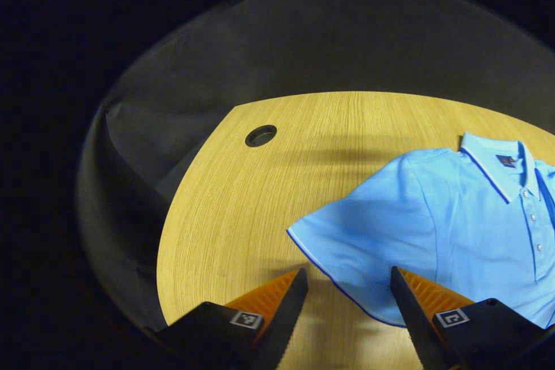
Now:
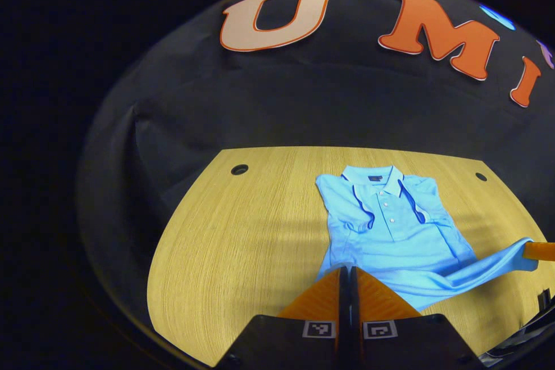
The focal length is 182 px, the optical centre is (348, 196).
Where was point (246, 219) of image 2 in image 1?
[284, 261]
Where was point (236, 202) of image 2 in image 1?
[255, 210]
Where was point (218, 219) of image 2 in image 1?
[224, 253]
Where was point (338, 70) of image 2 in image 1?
out of view
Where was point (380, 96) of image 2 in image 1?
out of view
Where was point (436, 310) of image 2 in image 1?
out of view
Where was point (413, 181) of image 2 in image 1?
[543, 171]
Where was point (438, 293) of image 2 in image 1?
out of view
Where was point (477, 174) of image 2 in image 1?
out of view
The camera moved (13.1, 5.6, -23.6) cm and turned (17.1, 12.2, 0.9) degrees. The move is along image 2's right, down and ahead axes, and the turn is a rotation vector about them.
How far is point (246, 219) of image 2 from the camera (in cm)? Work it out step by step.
Same point in image 1: (284, 261)
Lens distortion: too large to triangulate
Depth by eye: about 34.9 cm
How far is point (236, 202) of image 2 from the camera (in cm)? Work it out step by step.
Same point in image 1: (255, 210)
Lens distortion: too large to triangulate
Depth by eye: about 38.4 cm
